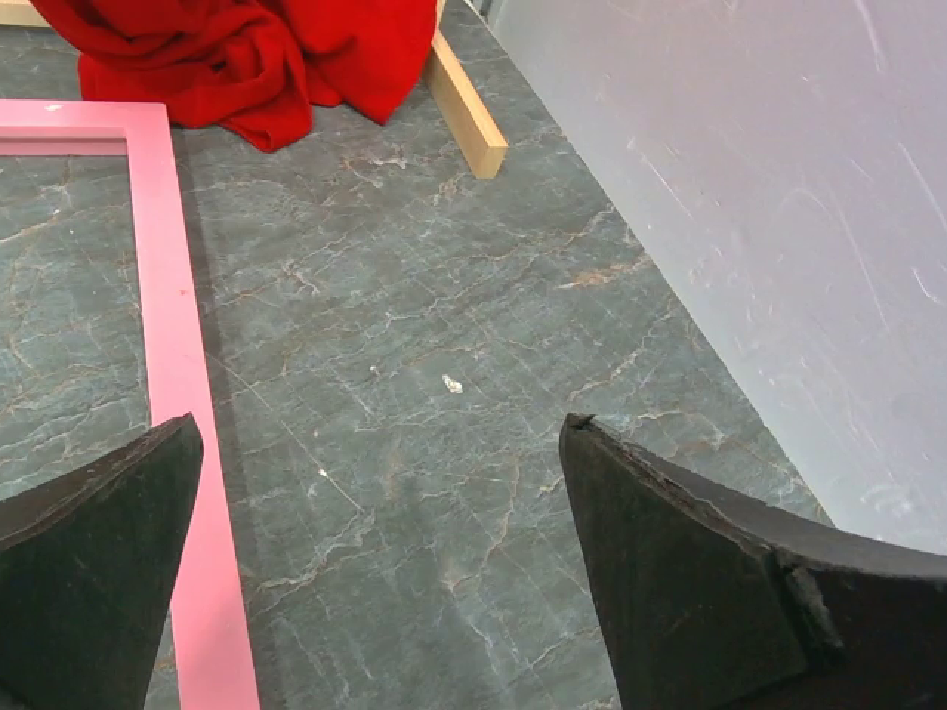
[request] Looking at the image, does the red garment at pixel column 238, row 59 sit to the right of the end effector?
[reply] nope
[request] How far forward along the gripper's pointing direction does the red garment sit relative to the gripper's fingertips?
[reply] The axial distance from the jaws to the red garment is 23.8 cm.
